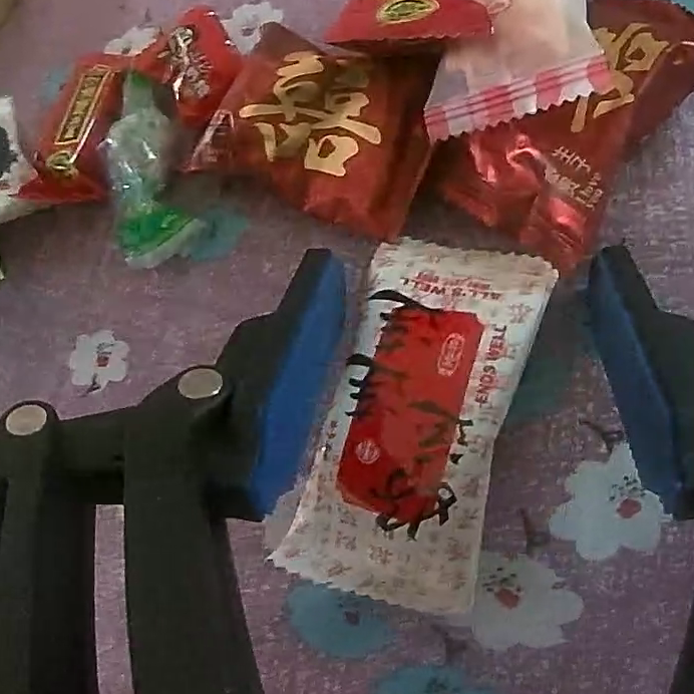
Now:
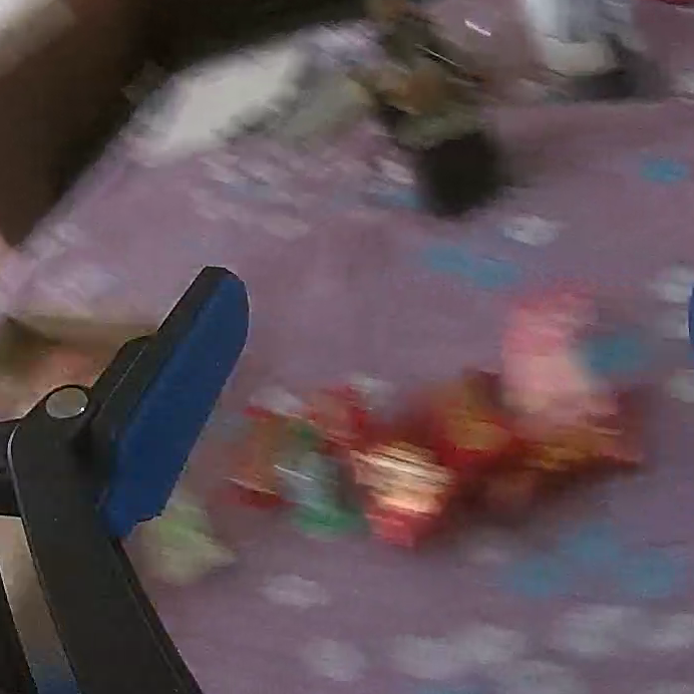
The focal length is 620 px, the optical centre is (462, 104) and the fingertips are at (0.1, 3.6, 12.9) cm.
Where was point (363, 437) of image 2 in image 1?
[225, 87]
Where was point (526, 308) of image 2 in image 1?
out of view
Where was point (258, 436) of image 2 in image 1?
[86, 93]
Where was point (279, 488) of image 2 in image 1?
[96, 173]
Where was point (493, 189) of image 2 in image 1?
out of view
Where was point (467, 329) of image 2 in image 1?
out of view
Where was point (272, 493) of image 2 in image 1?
[84, 180]
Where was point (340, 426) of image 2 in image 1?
[197, 71]
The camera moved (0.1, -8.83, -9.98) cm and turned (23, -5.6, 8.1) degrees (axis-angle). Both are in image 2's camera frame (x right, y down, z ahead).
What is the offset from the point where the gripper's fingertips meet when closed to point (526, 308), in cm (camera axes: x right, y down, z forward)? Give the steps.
Same point in image 1: out of view, so can't triangulate
Depth by eye ≈ 29.7 cm
Right of the camera ≈ 3.2 cm
Down from the camera ≈ 10.2 cm
Offset = (right, down, depth) - fingertips = (3.2, 10.2, 29.7) - (0.1, 3.6, 12.9) = (3.1, 6.6, 16.8) cm
Would the fingertips close on that exact spot? no
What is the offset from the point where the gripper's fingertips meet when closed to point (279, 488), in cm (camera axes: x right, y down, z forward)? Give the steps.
Same point in image 1: (96, 173)
Lens distortion: large, but it has little effect on this depth
With the camera's turn undone = (96, 173) rotated by (-23, 5.6, -8.1) degrees = (159, 496)
Shift in x = 159 - 279 = -120 px
Pixels from centre = 159 - 462 = -303 px
Depth = (focal length × move right - pixels from centre × move ahead) / shift = (620 × 0.1 - (-303) × (-9.98)) / (-120) = (62 - 3023.94) / (-120) = -2961.94 / (-120) = 24.7 cm
Right of the camera ≈ -8.8 cm
Down from the camera ≈ 18.5 cm
Offset = (right, down, depth) - fingertips = (-8.8, 18.5, 24.7) - (0.1, 3.6, 12.9) = (-8.9, 14.9, 11.8) cm
Would the fingertips close on that exact spot? no
